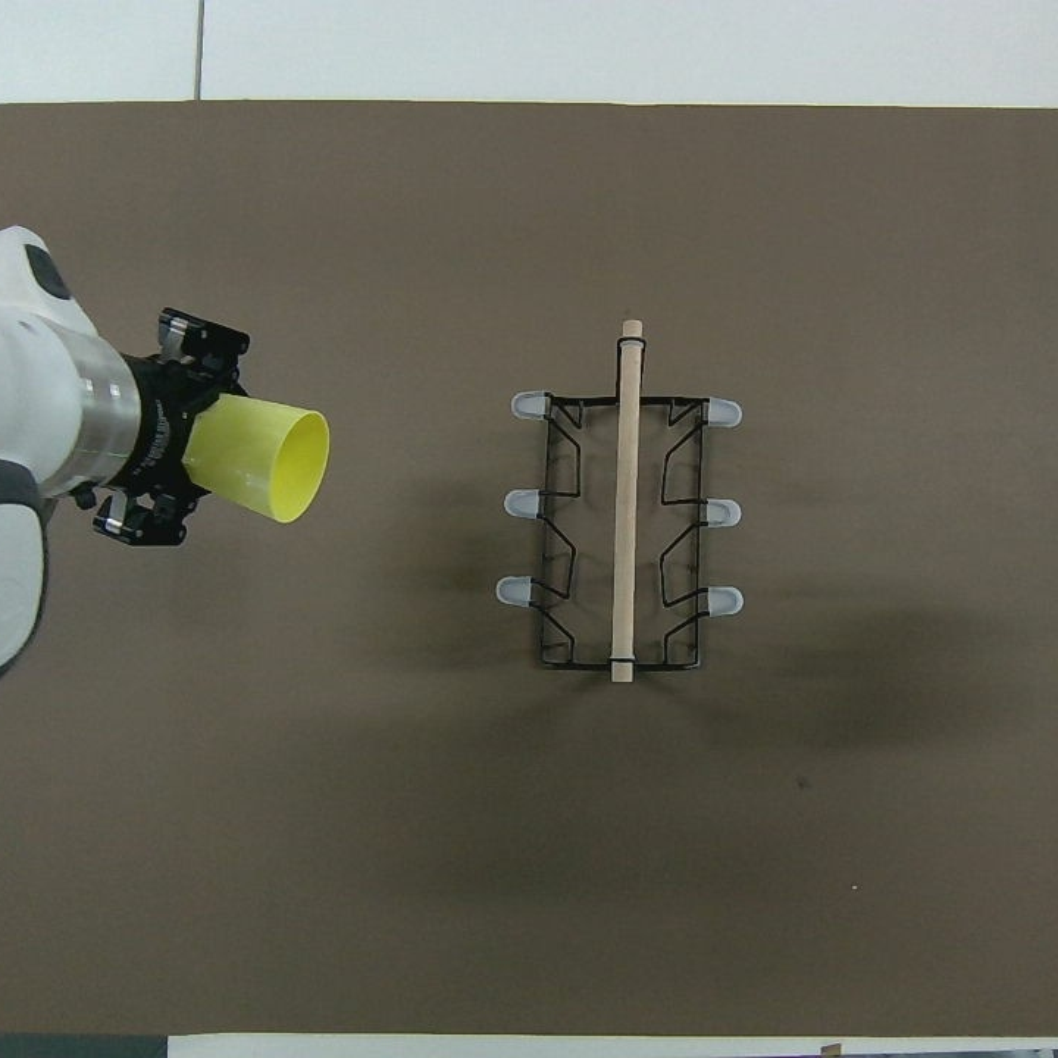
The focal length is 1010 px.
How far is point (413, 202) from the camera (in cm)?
89.0
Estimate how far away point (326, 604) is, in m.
0.849
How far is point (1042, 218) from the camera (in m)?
0.887
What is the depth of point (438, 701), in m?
0.843
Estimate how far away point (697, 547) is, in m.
0.851
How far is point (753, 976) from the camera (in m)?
0.815
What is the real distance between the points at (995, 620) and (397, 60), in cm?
72.3
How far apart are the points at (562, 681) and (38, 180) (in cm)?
63.8
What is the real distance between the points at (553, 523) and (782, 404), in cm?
22.4
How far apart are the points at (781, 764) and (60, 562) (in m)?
0.629
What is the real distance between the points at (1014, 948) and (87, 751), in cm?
77.9
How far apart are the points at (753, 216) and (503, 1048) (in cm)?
73.1
